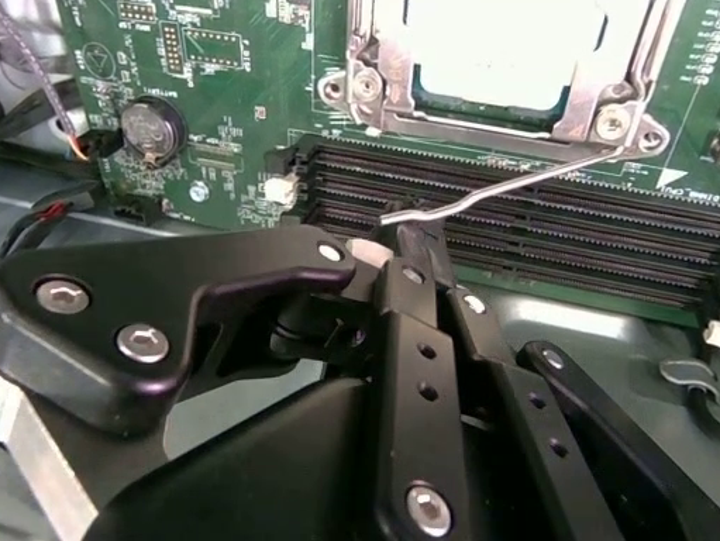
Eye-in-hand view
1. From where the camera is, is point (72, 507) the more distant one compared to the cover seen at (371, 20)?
No
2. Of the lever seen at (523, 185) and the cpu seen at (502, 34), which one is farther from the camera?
lever
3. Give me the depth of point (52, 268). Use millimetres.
76
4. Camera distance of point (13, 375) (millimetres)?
69
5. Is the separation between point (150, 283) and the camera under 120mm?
Yes
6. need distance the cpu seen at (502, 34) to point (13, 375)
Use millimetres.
132
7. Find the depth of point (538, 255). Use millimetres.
187
